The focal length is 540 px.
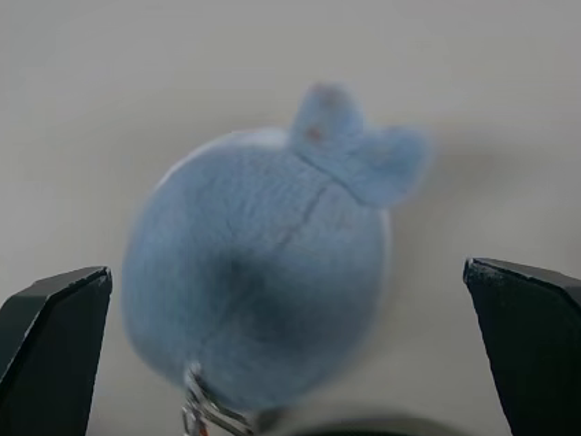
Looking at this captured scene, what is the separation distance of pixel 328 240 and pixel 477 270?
0.123ft

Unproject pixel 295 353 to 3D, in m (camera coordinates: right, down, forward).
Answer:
(0.001, 0.033, 0.134)

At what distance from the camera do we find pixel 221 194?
0.433 ft

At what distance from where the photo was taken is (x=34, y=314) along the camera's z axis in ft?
0.228

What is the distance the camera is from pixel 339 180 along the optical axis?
0.137m

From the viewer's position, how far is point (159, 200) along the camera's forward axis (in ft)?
0.468

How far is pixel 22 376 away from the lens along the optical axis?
6.2 cm

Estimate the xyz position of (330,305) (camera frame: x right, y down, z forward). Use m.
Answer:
(0.009, 0.021, 0.133)

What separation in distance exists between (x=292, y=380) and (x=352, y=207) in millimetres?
46

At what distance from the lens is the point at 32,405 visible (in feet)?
0.211

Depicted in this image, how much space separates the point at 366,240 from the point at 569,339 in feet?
0.205

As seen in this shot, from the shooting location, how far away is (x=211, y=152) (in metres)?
0.139

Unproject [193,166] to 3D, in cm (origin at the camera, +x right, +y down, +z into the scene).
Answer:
(-2.5, -1.3, 13.9)

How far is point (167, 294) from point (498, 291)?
0.244 feet

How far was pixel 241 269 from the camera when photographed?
12.8 centimetres

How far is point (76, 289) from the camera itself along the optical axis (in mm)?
83
